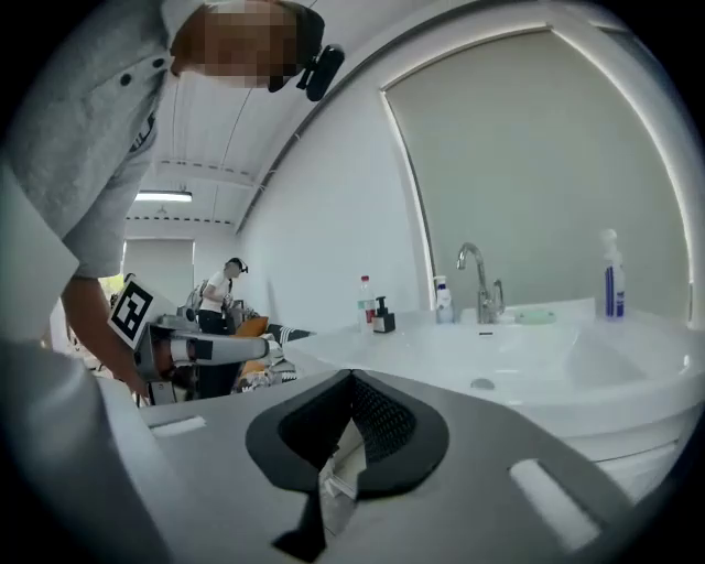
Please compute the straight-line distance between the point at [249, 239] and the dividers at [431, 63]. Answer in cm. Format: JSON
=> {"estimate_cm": null}
Need depth of the chrome faucet from the camera. Answer in cm. Format: JSON
=> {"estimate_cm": 45.8}
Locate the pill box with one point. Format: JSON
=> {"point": null}
